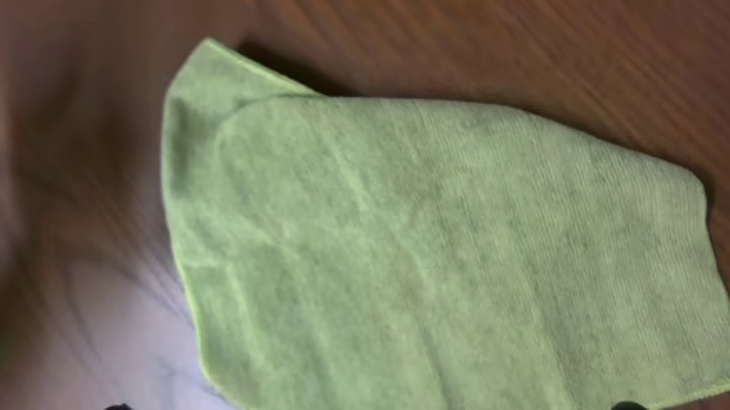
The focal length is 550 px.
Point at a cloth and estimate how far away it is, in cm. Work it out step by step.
Location: (446, 263)
Edges: (183, 280), (680, 169)
Size in pixels = √((680 − 183)² + (280 − 169)²) = 509 px
Real size ≈ 29.6 cm
Depth = focal length × real size / size in pixels = 550 × 29.6 / 509 = 32.0 cm
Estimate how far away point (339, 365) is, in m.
0.331
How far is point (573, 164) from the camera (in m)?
0.280
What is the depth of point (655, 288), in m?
0.282
